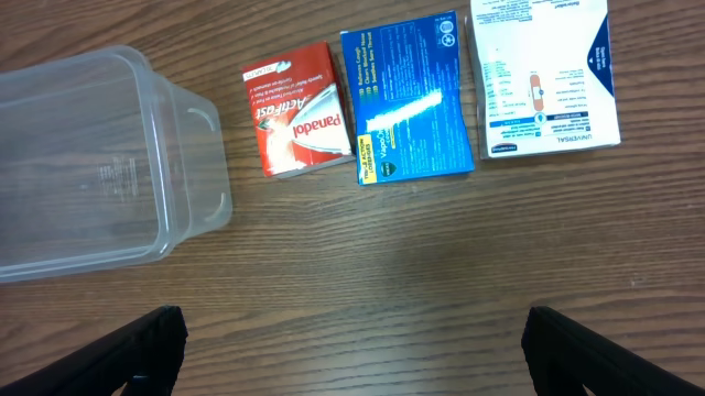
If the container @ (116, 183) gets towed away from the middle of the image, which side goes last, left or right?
right

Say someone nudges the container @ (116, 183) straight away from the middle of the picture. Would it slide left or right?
left

